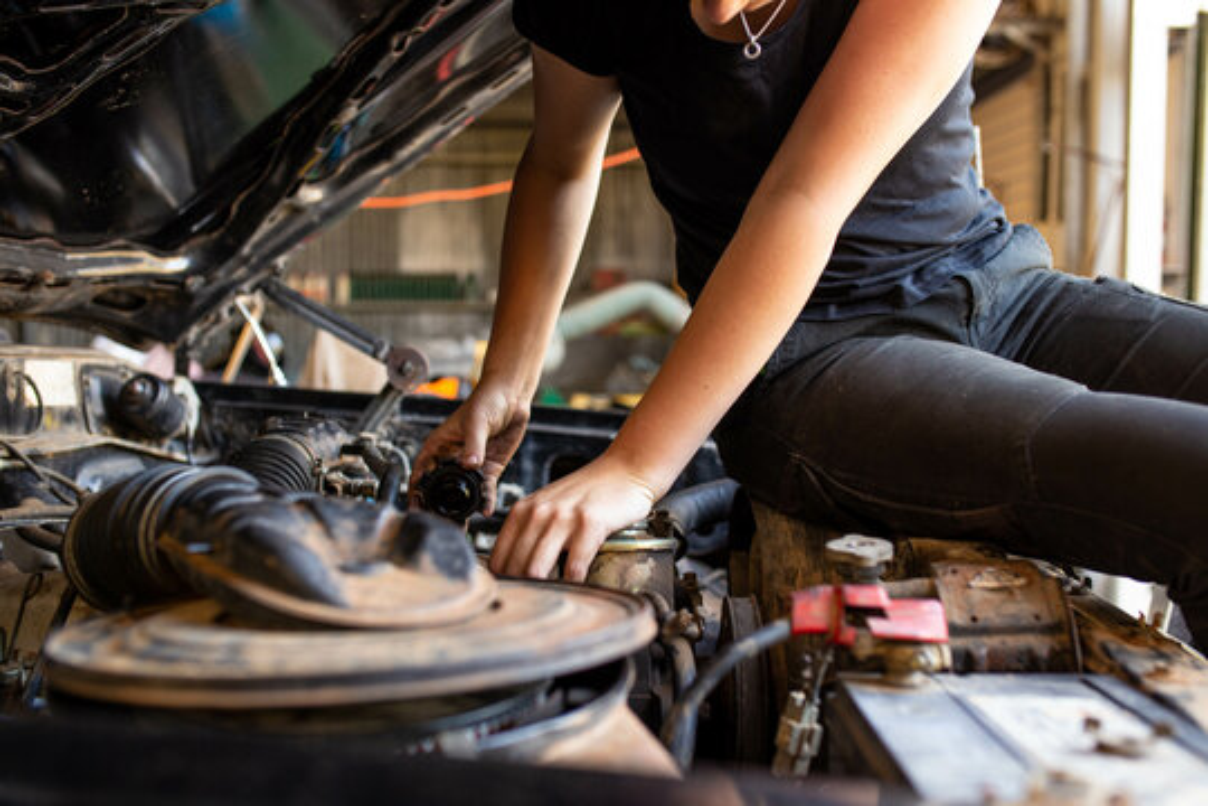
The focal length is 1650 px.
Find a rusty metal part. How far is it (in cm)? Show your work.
Location: (345, 659)
Endpoints: (50, 672), (654, 632)
Size in pixels = √((654 − 50)² + (672 − 632)²) = 605 px
Real size ≈ 31.3 cm
Depth = focal length × real size / size in pixels = 1650 × 31.3 / 605 = 85.4 cm
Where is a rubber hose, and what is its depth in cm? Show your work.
Location: (708, 683)
Endpoints: (667, 748), (781, 619)
Size in pixels = √((781 − 667)² + (748 − 619)²) = 172 px
Real size ≈ 9.7 cm
Depth = focal length × real size / size in pixels = 1650 × 9.7 / 172 = 93.1 cm
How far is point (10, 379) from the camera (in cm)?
134.1
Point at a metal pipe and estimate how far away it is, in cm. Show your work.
Location: (325, 319)
Endpoints: (262, 285), (388, 352)
Size in pixels = √((388 − 262)² + (352 − 285)²) = 143 px
Real size ≈ 14.8 cm
Depth = focal length × real size / size in pixels = 1650 × 14.8 / 143 = 170.8 cm
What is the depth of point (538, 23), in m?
1.242
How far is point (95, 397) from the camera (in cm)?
143.9
